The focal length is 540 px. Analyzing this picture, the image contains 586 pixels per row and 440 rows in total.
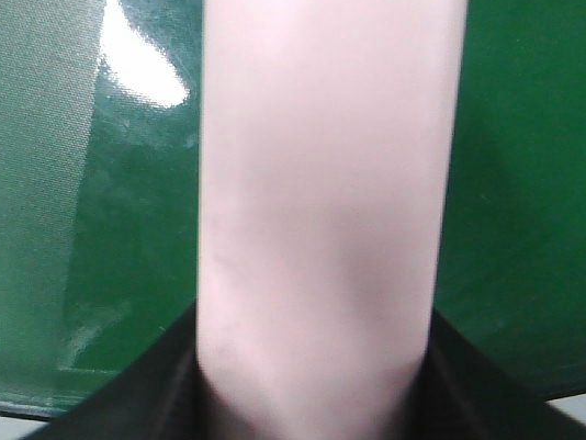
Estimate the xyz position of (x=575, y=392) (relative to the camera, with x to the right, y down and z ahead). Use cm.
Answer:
(13.6, 8.3, 26.4)

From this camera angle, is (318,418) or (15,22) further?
(15,22)

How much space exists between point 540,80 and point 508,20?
30 millimetres

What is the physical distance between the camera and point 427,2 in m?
0.077

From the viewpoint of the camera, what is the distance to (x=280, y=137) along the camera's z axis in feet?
0.266

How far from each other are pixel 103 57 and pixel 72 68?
15 mm

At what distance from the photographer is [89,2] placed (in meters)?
0.235

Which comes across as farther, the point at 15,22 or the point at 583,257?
the point at 583,257

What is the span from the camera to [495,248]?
0.258 m

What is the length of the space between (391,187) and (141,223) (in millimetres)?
192

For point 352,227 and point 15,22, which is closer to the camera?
point 352,227

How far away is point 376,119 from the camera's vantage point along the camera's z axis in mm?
80

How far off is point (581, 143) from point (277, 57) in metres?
0.215

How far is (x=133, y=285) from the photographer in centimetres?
26.3

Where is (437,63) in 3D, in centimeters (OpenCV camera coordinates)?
(2.2, -2.4, 8.1)

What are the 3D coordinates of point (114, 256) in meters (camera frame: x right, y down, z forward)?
(-0.084, 0.017, 0.259)

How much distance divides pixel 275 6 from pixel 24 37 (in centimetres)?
20.4

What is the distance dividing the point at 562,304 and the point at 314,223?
225mm

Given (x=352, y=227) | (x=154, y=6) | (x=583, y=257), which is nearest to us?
(x=352, y=227)

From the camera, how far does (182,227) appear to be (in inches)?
10.08

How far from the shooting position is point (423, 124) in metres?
0.083

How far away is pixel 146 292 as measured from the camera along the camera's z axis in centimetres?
26.3

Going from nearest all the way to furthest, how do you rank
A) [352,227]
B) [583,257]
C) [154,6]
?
[352,227], [154,6], [583,257]
